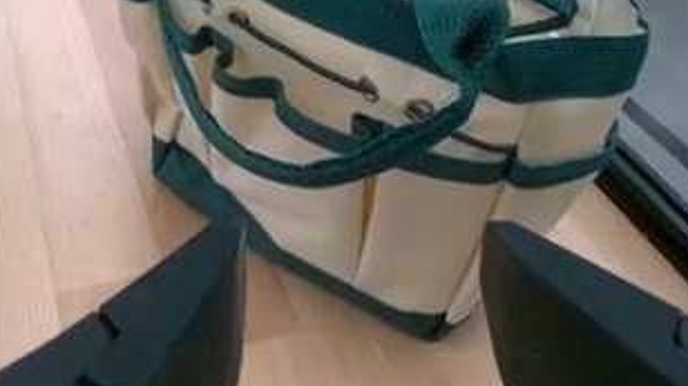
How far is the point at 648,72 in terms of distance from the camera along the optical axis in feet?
7.030

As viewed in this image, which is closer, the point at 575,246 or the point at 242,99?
the point at 242,99

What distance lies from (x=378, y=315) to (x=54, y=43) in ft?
0.864

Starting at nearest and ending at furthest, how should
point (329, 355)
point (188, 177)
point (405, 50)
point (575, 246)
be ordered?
point (405, 50) → point (329, 355) → point (188, 177) → point (575, 246)

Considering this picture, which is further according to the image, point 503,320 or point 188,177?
point 188,177

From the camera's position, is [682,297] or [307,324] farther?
[682,297]

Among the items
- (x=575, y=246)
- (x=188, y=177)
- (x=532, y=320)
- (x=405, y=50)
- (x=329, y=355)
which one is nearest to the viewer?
(x=532, y=320)

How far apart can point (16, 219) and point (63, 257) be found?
0.033 meters

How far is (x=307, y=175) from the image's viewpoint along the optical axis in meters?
0.256

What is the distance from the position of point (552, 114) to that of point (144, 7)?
16.0 cm

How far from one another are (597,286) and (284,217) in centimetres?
22.2

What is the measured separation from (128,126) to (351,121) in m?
0.186

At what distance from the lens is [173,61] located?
0.886 feet

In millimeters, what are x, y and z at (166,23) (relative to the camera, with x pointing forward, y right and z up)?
(263, -66, 63)

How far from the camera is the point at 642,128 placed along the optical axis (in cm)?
193.3

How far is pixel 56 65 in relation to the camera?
0.415 m

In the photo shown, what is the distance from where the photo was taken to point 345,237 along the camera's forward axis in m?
0.290

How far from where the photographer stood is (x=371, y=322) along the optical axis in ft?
1.065

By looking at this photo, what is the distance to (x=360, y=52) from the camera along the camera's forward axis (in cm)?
22.9

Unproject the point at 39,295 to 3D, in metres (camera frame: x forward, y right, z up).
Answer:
(0.304, -0.129, -0.043)

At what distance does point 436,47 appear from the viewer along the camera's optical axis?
0.682 ft

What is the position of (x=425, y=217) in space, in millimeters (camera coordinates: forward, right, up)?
(262, 29, -8)

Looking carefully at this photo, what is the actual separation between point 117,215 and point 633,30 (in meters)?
0.238
